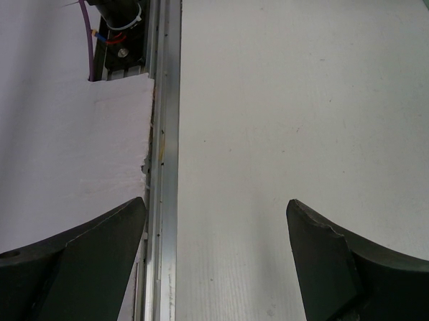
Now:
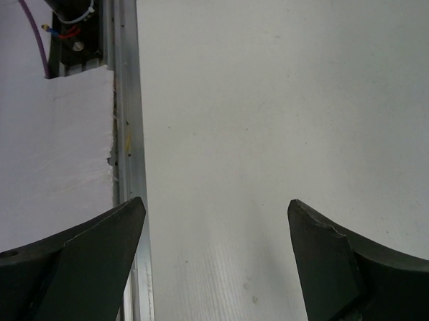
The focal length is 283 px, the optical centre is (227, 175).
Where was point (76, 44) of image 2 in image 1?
[121, 50]
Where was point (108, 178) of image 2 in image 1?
[141, 186]
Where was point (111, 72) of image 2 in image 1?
[152, 80]
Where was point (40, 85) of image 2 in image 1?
[83, 87]
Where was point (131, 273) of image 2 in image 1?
[154, 283]
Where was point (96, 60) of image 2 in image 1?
[138, 67]
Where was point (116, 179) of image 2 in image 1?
[147, 187]
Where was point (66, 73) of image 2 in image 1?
[108, 77]
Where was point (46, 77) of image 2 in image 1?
[89, 79]
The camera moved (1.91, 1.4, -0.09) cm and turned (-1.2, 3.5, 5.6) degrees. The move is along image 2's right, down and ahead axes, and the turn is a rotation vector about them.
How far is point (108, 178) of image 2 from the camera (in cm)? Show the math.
Match in image 1: (141, 186)
Lens distortion: small
With the camera's turn undone = (141, 186) rotated by (1.2, -3.5, -5.6) degrees = (123, 190)
Shift in x = 123 - 108 = 15 px
Pixels from centre = 123 - 227 = -104 px
Depth = (focal length · move right - pixels from centre · move ahead) / shift = (283 · 1.91 - (-104) · (-0.09)) / 15 = (540.53 - 9.36) / 15 = 531.17 / 15 = 35.4 cm
